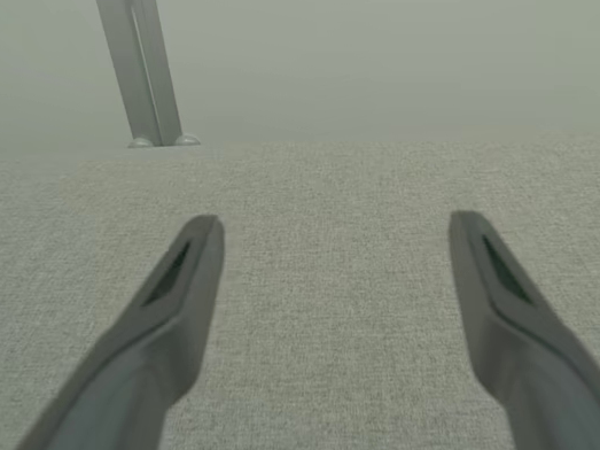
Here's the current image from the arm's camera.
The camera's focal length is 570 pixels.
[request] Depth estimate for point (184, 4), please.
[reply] 27 in.
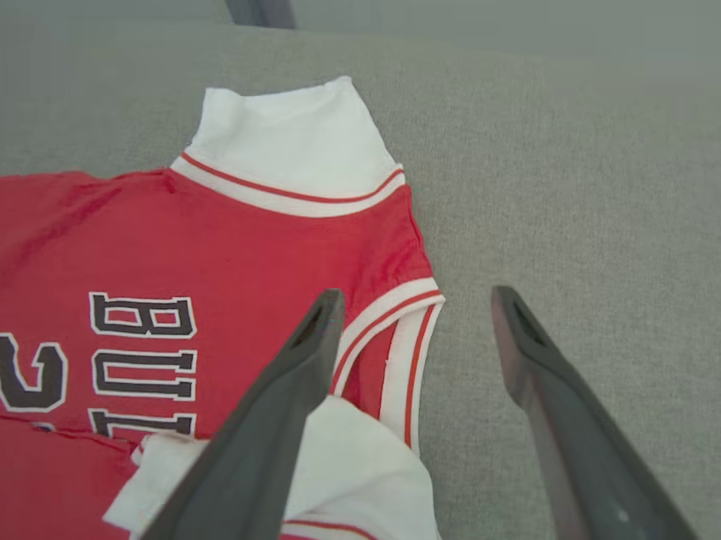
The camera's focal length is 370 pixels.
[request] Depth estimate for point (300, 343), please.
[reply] 3 in.
